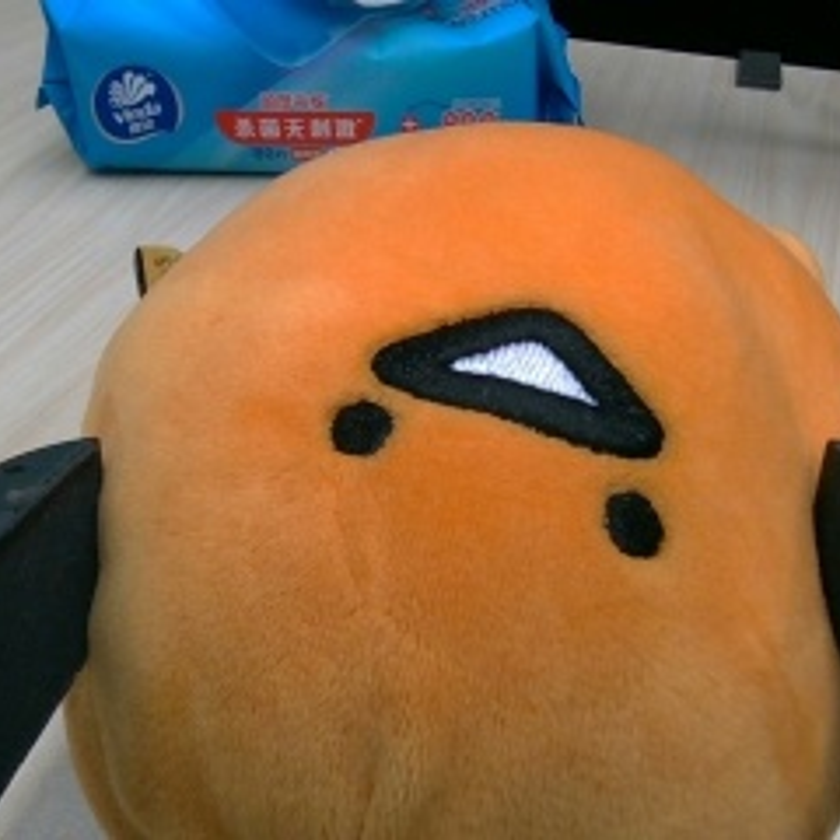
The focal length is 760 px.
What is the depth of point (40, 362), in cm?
23.3
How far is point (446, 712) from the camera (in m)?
0.070
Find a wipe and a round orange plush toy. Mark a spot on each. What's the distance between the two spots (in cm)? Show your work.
Wipe: at (194, 85), depth ~ 28.5 cm
Round orange plush toy: at (484, 383), depth ~ 7.8 cm
Gap across the image ~ 14.8 cm
Depth gap = 28.5 - 7.8 = 20.7 cm
Straight-line distance = sqrt(gap across the image**2 + depth gap**2) = sqrt(14.8**2 + 20.7**2) = 25.4 cm
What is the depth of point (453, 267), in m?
0.083
